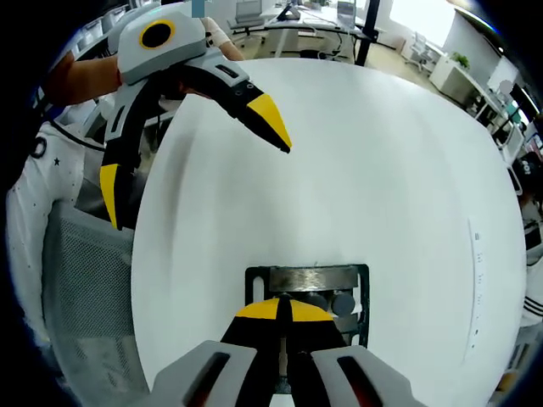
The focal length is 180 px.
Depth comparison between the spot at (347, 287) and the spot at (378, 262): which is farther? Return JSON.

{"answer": "spot at (378, 262)"}

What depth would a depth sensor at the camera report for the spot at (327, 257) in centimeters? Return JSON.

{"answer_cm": 19.6}

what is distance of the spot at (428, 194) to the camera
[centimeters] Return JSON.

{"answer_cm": 21.8}

